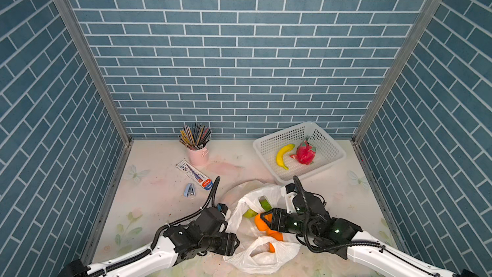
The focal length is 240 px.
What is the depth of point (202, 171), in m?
1.104
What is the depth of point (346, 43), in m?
0.904
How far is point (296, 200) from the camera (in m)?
0.629
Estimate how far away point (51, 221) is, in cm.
74.7
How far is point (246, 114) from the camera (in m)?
1.166
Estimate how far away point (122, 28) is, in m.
0.857
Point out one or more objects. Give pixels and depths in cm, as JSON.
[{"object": "pink pencil cup", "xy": [198, 158], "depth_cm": 109.1}, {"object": "coloured pencils bunch", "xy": [196, 136], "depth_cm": 107.4}]
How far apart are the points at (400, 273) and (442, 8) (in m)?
0.842
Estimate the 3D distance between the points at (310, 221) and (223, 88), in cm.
68.2
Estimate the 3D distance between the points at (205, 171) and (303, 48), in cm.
64.5
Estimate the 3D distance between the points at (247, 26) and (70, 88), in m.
0.656
